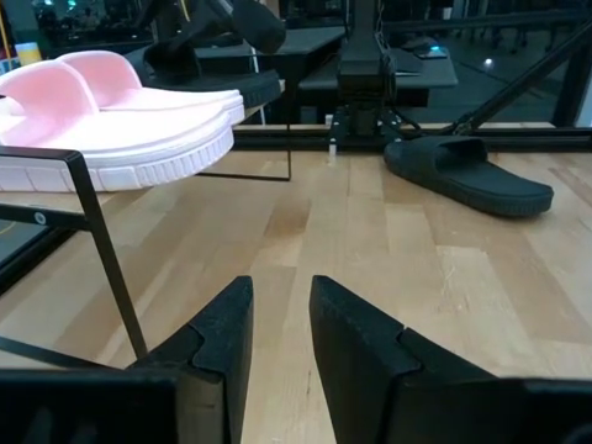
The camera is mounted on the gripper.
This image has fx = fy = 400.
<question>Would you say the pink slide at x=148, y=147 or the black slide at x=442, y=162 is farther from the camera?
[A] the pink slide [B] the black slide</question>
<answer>[B]</answer>
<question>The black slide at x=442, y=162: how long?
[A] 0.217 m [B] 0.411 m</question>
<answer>[A]</answer>
